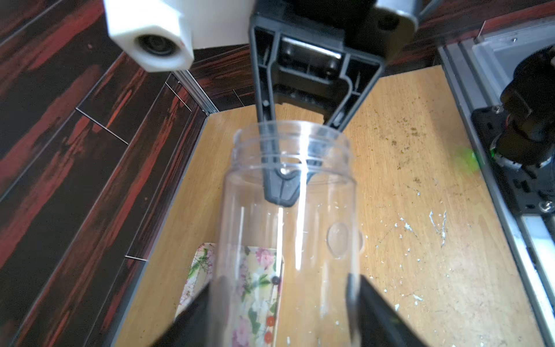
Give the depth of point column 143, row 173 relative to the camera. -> About 49.9 centimeters
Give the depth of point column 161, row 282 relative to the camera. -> About 43.4 centimeters
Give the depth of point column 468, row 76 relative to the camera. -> About 42.7 centimeters
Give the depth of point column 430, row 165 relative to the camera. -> About 36.5 centimeters
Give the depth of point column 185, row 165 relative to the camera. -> About 62.1 centimeters
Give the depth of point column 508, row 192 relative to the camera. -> About 30.0 centimeters
